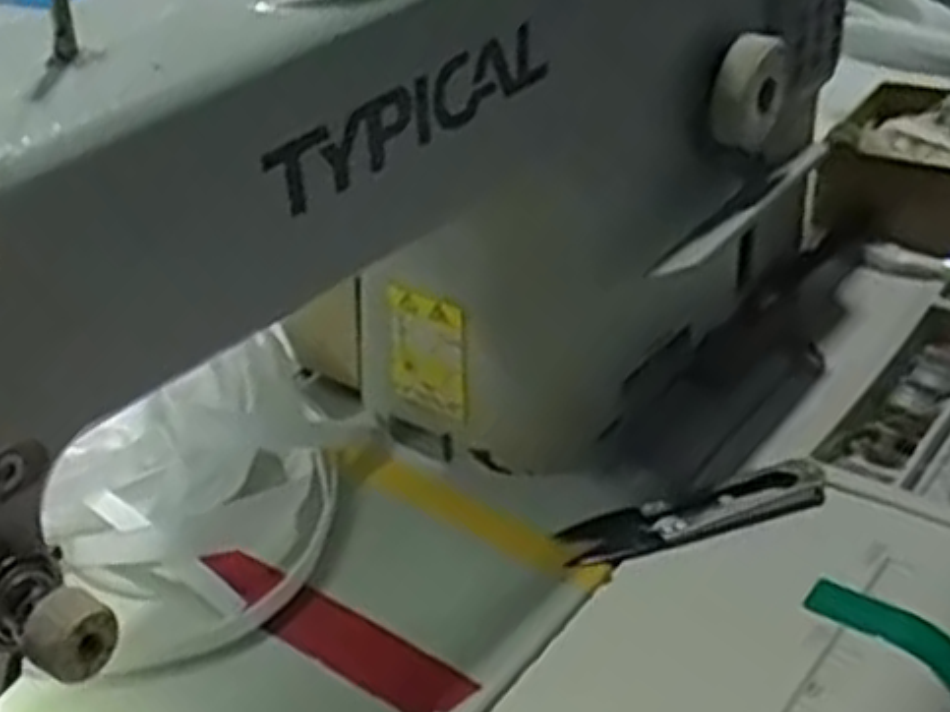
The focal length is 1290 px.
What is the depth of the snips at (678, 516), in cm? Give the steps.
Endpoints: (570, 549), (825, 474)
True size ≈ 9.8 cm
Size in pixels = √((825 − 570)² + (549 − 474)²) = 266 px
Depth = focal length × true size ÷ size in pixels = 1290 × 9.8 ÷ 266 = 47.5 cm
